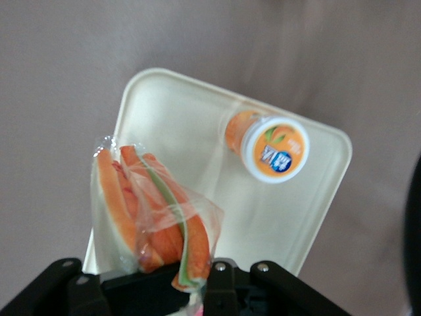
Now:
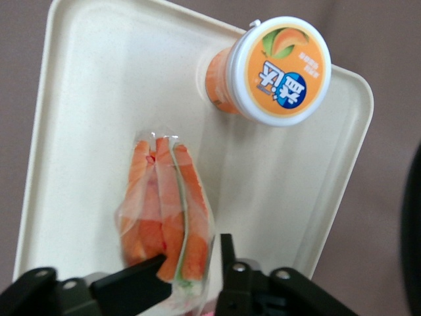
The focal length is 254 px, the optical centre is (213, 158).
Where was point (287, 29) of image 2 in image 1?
[281, 127]
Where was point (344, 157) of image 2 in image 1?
[327, 189]
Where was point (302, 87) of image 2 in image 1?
[289, 160]
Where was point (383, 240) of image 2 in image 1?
[356, 254]
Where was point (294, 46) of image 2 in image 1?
[285, 136]
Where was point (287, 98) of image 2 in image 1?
[278, 167]
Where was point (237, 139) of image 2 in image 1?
[245, 174]
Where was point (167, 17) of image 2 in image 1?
[201, 89]
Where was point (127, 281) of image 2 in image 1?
on the gripper
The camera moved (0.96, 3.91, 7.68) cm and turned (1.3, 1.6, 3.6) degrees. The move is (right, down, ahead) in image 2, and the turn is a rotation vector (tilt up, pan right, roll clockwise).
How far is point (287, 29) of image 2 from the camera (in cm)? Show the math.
Same point in image 1: (281, 127)
Lens distortion: small
With the camera's turn undone = (281, 127) rotated by (-1.3, -1.6, -3.6) degrees = (271, 129)
Parallax in y = 129 - 29 = 100 px
Pixels from centre = 129 - 158 = -29 px
Depth = (focal length * move down - pixels from centre * move ahead) / parallax = (254 * 3.91 - (-29) * 7.68) / 100 = (993.14 - (-222.72)) / 100 = 1215.86 / 100 = 12.2 cm
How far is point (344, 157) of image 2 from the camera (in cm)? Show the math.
Same point in image 1: (327, 189)
Lens distortion: small
With the camera's turn undone = (327, 189) rotated by (-1.3, -1.6, -3.6) degrees = (321, 188)
Parallax in y = 188 - 157 = 31 px
Pixels from centre = 188 - 158 = 30 px
Depth = (focal length * move down - pixels from centre * move ahead) / parallax = (254 * 3.91 - 30 * 7.68) / 31 = (993.14 - 230.4) / 31 = 762.74 / 31 = 24.6 cm
